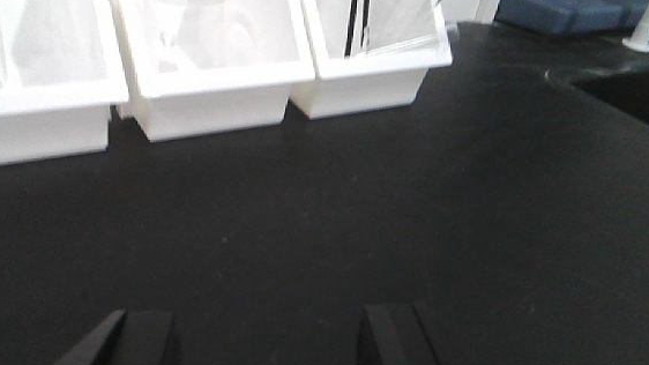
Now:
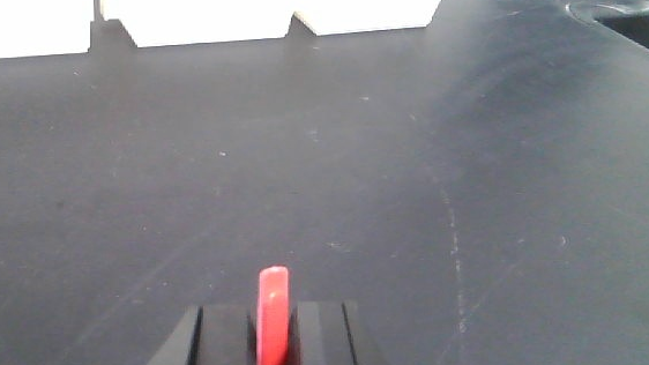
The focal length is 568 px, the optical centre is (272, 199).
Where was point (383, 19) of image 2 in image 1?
[370, 101]
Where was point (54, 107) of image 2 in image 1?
[78, 204]
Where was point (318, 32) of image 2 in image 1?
[311, 116]
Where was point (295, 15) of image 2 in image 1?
[289, 101]
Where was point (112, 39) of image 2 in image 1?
[128, 136]
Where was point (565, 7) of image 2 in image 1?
[544, 74]
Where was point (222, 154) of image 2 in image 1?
[224, 240]
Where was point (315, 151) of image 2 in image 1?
[308, 233]
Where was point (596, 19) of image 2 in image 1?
[574, 84]
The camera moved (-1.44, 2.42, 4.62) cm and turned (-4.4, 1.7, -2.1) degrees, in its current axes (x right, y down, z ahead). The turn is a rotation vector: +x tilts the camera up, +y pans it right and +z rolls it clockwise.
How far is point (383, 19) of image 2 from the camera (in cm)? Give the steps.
In image 1: (370, 101)
Lens distortion: small
Corrected for the turn = (370, 101) rotated by (4.4, -1.7, 2.1) degrees = (359, 59)
Parallax in y = 59 − 19 = 40 px
Pixels from centre = 59 − 199 = -140 px
Depth = (focal length × move down − pixels from centre × move ahead) / parallax = (568 × 2.42 − (-140) × 4.62) / 40 = (1374.56 − (-646.8)) / 40 = 2021.36 / 40 = 50.5 cm
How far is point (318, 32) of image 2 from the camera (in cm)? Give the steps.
In image 1: (311, 116)
Lens distortion: small
Corrected for the turn = (311, 116) rotated by (4.4, -1.7, 2.1) degrees = (298, 72)
Parallax in y = 72 − 32 = 40 px
Pixels from centre = 72 − 199 = -127 px
Depth = (focal length × move down − pixels from centre × move ahead) / parallax = (568 × 2.42 − (-127) × 4.62) / 40 = (1374.56 − (-586.74)) / 40 = 1961.3 / 40 = 49.0 cm
